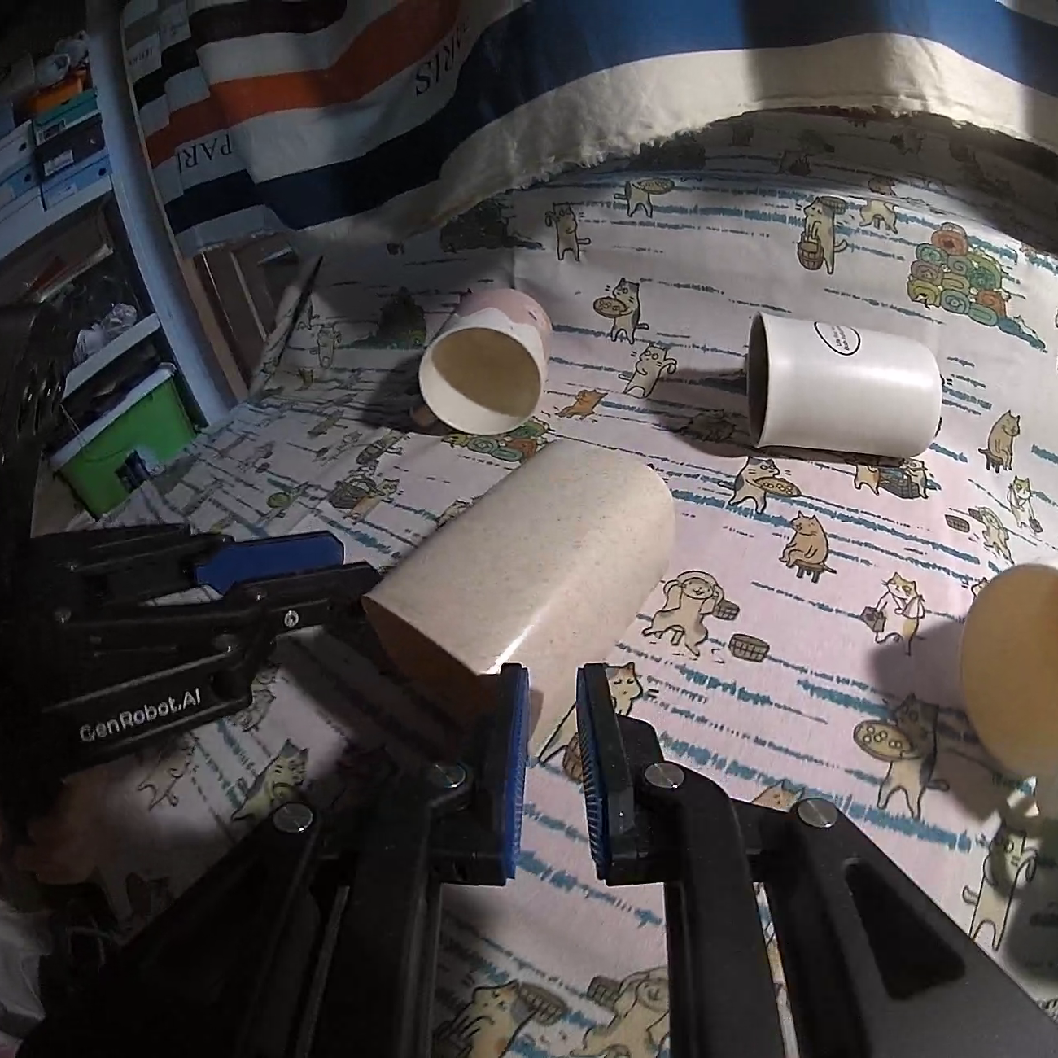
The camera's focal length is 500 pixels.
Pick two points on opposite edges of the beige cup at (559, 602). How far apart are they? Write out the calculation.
Physical span ≈ 6.9 cm
Endpoints: (467, 510), (610, 653)
Span in the image = √((610 - 467)² + (653 - 510)²) = 202 px
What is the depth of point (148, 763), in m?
0.186
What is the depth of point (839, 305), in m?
0.265
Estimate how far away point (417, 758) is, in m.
0.178
